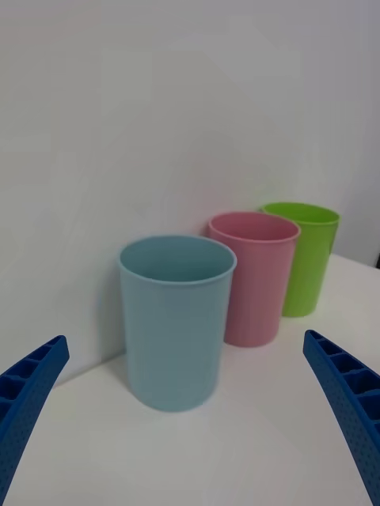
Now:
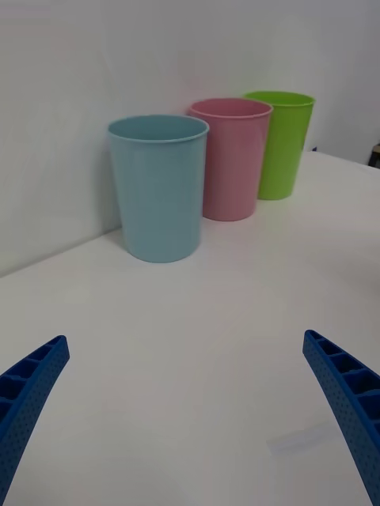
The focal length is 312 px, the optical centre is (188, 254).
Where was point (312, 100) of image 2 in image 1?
[337, 216]
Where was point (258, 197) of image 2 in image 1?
[281, 315]
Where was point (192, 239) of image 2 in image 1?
[211, 381]
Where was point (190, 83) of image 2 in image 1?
[209, 199]
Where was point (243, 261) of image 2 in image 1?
[272, 411]
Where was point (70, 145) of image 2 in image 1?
[74, 271]
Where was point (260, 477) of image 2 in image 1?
out of view
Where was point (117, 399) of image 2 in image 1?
out of view
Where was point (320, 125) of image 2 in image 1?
hidden
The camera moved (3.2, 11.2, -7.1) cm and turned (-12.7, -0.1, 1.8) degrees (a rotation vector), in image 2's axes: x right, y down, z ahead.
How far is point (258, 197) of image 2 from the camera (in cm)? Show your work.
Same point in image 1: (281, 315)
Lens distortion: small
With the camera's turn undone = (281, 315) rotated by (12.7, 0.1, -1.8) degrees = (281, 242)
Parallax in y = 242 - 197 = 45 px
Pixels from centre = 242 - 254 = -12 px
Depth = (focal length * move down - pixels from centre * move ahead) / parallax = (312 * 11.2 - (-12) * (-7.1)) / 45 = (3494.4 - 85.2) / 45 = 3409.2 / 45 = 75.8 cm
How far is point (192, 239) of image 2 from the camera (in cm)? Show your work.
Same point in image 1: (211, 381)
Lens distortion: small
With the camera's turn undone = (211, 381) rotated by (12.7, 0.1, -1.8) degrees = (213, 305)
Parallax in y = 305 - 239 = 66 px
Pixels from centre = 305 - 254 = 51 px
Depth = (focal length * move down - pixels from centre * move ahead) / parallax = (312 * 11.2 - 51 * (-7.1)) / 66 = (3494.4 - (-362.1)) / 66 = 3856.5 / 66 = 58.4 cm
